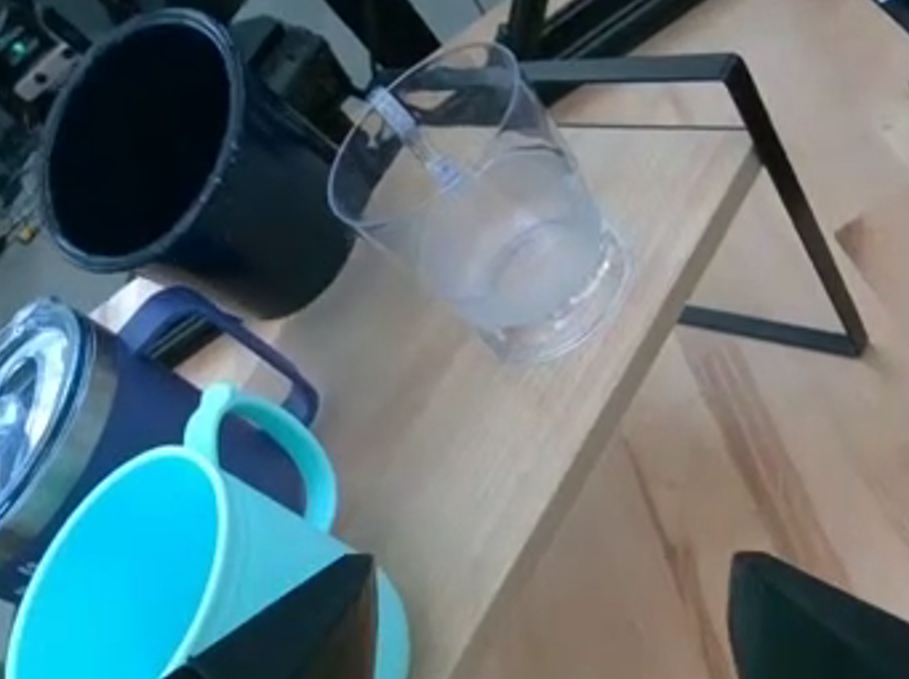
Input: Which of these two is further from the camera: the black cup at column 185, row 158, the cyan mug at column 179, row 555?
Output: black cup
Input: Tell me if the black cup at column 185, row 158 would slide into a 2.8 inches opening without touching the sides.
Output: No.
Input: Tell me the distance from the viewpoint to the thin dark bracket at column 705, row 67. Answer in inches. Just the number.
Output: 11.2
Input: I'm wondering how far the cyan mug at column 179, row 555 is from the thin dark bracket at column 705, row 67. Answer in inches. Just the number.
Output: 9.2
